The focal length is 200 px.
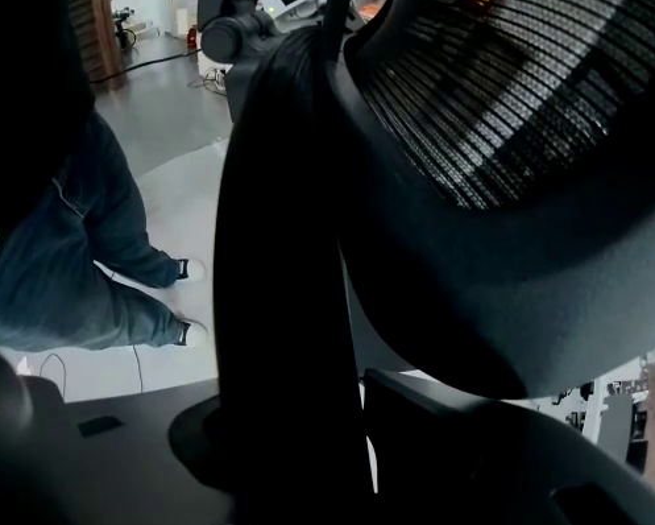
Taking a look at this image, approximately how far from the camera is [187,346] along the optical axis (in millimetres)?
790

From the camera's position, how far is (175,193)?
101.7cm

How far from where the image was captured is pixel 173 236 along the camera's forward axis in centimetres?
96.2

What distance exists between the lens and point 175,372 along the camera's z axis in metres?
0.747

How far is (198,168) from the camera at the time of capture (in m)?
1.083

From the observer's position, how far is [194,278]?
0.940 m

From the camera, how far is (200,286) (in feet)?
3.098

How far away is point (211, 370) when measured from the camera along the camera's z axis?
0.811 metres

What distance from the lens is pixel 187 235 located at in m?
0.983
